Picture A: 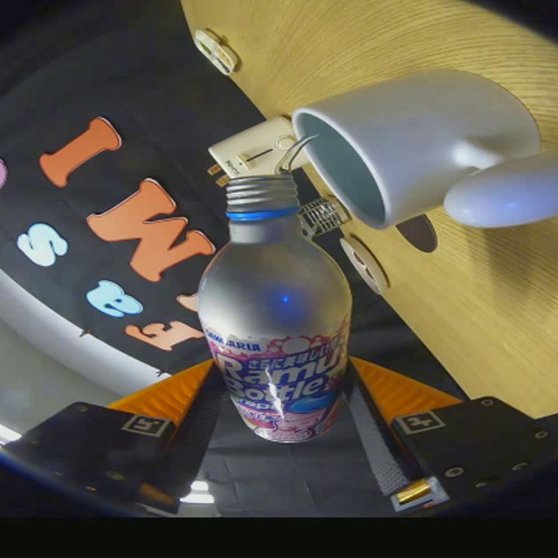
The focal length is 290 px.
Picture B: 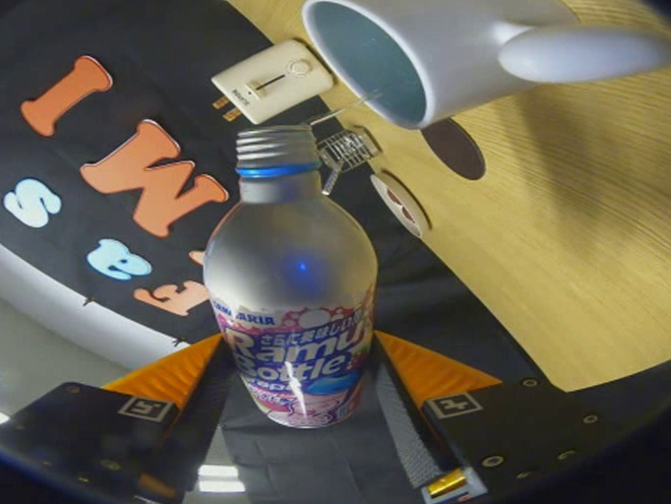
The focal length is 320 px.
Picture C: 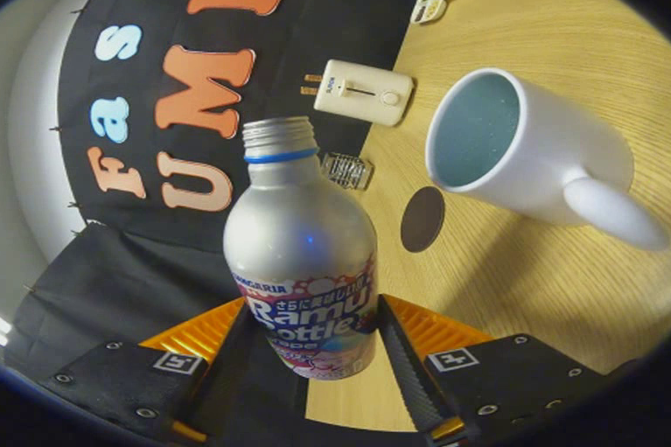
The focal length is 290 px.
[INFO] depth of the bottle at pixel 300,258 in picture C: 4 inches.
